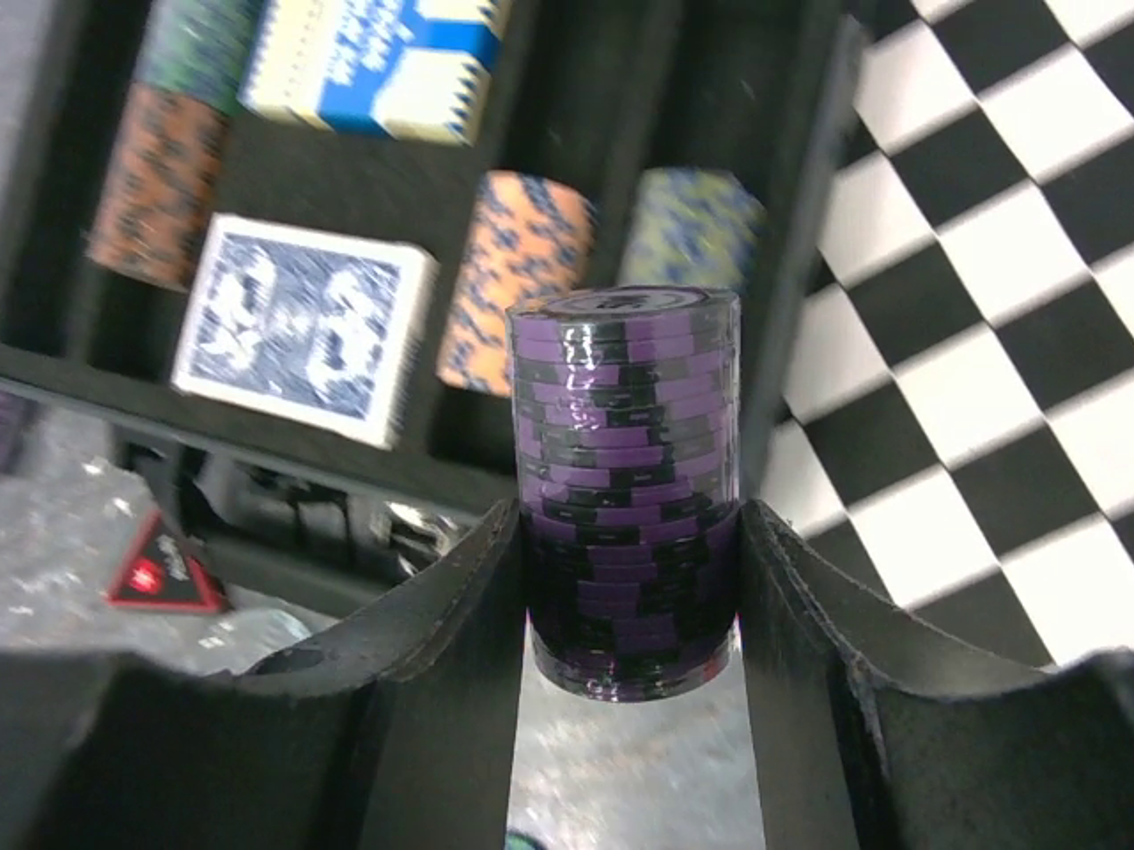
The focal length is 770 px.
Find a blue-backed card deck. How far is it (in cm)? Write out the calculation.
Location: (300, 337)
Opposite edges: (281, 417), (324, 232)
Apparent span = sqrt((324 - 281)**2 + (417 - 232)**2) = 190 px
Physical span ~ 6.6 cm
Depth = focal length * physical span / apparent span = 770 * 6.6 / 190 = 26.7 cm
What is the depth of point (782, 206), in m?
0.23
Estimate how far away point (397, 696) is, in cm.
6.7
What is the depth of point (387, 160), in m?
0.27
